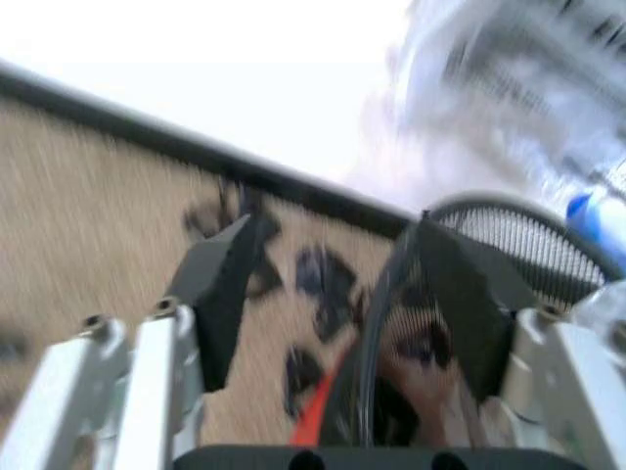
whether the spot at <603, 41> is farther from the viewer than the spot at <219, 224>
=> nope
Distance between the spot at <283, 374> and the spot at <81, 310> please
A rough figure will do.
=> About 22 cm apart.
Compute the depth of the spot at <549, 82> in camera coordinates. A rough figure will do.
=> Close to 27 cm.
